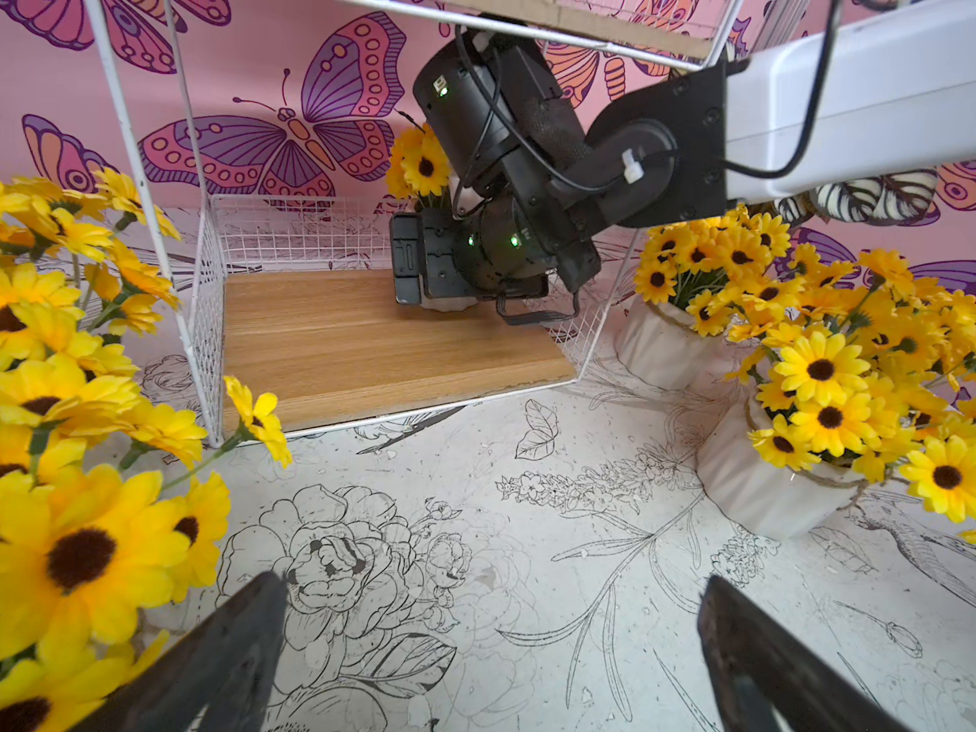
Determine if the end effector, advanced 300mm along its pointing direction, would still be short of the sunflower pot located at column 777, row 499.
No.
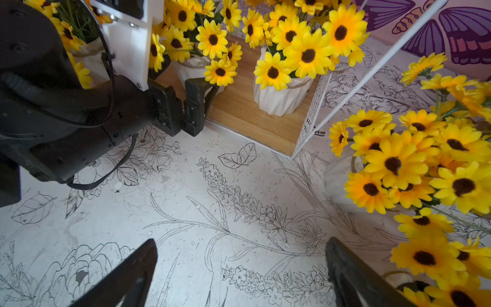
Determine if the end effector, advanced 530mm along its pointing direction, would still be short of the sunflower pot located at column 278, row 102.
No.
